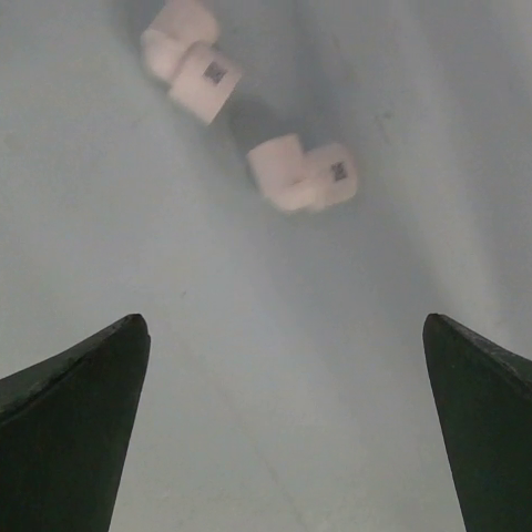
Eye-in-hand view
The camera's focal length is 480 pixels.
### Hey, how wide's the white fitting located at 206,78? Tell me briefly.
The true width of the white fitting located at 206,78 is 3.2 centimeters.

